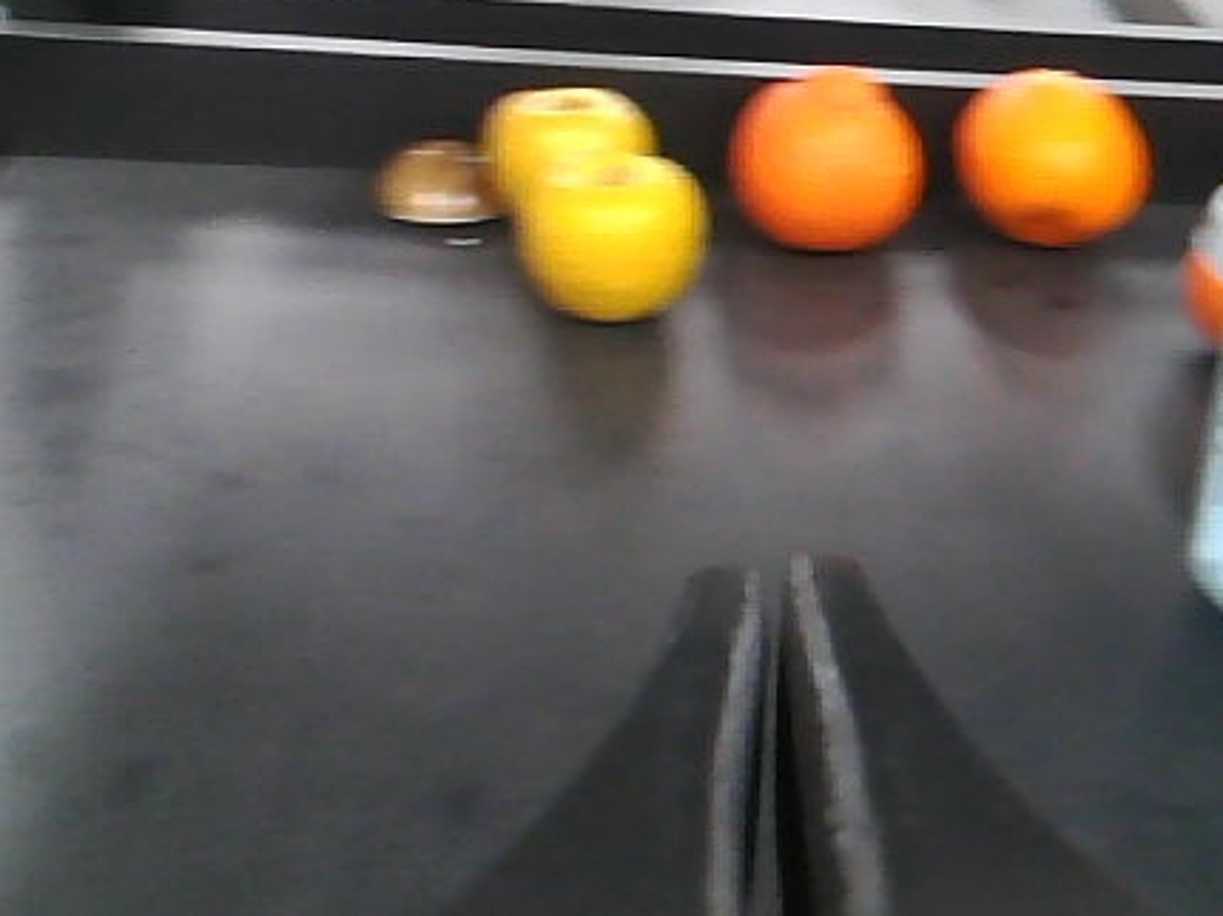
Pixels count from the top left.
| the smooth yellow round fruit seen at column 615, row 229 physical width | 9 cm. |
